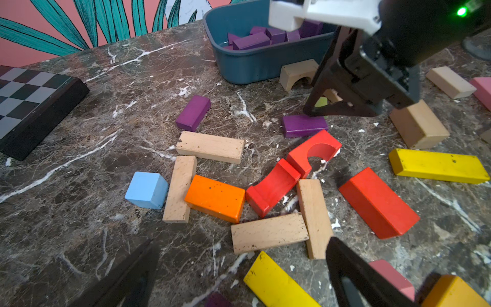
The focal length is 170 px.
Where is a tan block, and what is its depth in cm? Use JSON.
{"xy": [422, 130], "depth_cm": 21.5}
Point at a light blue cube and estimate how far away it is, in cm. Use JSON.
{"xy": [149, 186], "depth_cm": 18.6}
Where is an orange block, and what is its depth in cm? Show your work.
Location: (213, 197)
Edges: (188, 190), (242, 207)
Apparent size = sqrt((242 - 188)**2 + (207 - 190)**2) = 57 px
Real size ~ 6.0 cm
Depth = focal length * real size / apparent size = 170 * 6.0 / 57 = 17.9 cm
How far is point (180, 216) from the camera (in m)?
0.184
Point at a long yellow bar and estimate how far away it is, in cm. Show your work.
Location: (413, 163)
Edges: (438, 179), (440, 152)
Apparent size = sqrt((440 - 438)**2 + (179 - 152)**2) = 27 px
Real size ~ 3.3 cm
Depth = focal length * real size / apparent size = 170 * 3.3 / 27 = 20.8 cm
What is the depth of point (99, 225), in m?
0.195
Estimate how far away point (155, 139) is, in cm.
25.6
